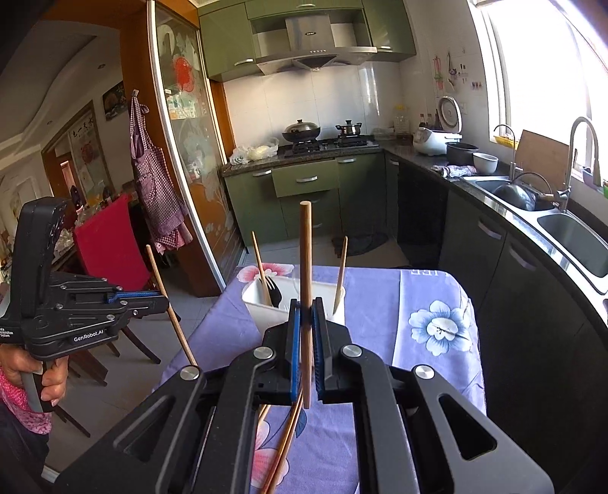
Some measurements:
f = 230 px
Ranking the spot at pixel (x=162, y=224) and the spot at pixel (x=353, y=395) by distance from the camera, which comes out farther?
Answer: spot at pixel (x=162, y=224)
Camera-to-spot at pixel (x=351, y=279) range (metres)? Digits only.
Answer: 0.57
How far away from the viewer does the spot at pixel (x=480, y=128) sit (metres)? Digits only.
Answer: 1.04
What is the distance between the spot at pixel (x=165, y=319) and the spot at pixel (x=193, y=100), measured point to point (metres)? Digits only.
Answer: 1.65
